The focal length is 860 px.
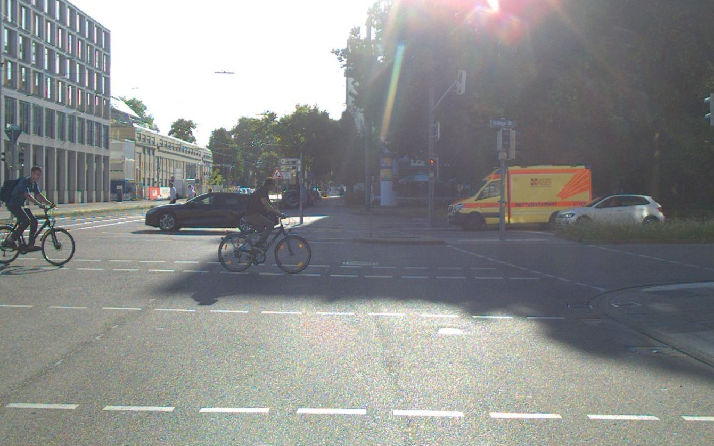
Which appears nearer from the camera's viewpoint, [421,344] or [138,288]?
[421,344]

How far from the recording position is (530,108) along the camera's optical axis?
4292 cm

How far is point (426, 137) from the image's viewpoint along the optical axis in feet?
148

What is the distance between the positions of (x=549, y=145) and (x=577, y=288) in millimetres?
32871

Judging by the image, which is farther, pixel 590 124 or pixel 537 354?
pixel 590 124

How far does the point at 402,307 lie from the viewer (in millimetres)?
12073

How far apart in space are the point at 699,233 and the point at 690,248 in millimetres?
2377

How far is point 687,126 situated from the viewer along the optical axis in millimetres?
42668

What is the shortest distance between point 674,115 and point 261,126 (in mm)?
43272

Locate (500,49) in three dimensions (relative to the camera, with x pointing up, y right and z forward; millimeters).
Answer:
(8990, 7781, 46361)

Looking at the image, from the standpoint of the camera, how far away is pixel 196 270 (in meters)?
16.7

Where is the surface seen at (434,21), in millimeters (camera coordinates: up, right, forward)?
(10146, 4103, 45077)

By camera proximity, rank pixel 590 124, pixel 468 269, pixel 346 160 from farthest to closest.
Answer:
pixel 346 160, pixel 590 124, pixel 468 269

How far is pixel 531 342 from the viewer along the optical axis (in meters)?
9.40

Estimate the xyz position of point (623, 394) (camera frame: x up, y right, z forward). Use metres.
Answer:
(-1.33, 2.17, 7.03)

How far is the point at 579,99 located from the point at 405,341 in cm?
3510

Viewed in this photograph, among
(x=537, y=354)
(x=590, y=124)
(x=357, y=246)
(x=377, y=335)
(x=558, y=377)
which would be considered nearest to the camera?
(x=558, y=377)

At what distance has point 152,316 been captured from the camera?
1065 centimetres

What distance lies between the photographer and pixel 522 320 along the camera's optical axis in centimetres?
1114

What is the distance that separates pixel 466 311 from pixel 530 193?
86.0 ft

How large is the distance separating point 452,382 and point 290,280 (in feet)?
27.6

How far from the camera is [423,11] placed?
48546mm

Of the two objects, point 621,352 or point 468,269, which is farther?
point 468,269
